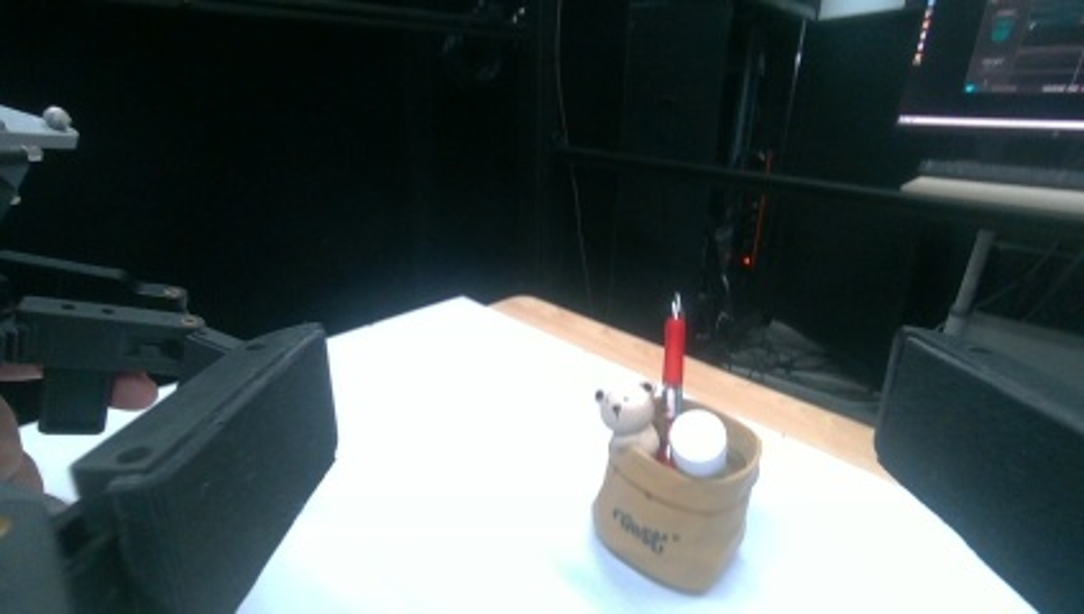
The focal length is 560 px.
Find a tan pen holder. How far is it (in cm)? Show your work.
Location: (668, 515)
Opposite edges: (609, 468), (746, 517)
Span in pixels = sqrt((746 - 609)^2 + (517 - 468)^2) = 145 px
Physical span: about 7.3 cm
Depth = focal length * physical span / span in pixels = 560 * 7.3 / 145 = 28.2 cm
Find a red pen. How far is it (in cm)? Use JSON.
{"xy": [676, 323], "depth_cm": 32.1}
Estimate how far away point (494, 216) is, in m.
1.544
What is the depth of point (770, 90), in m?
1.922
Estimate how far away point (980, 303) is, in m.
1.584
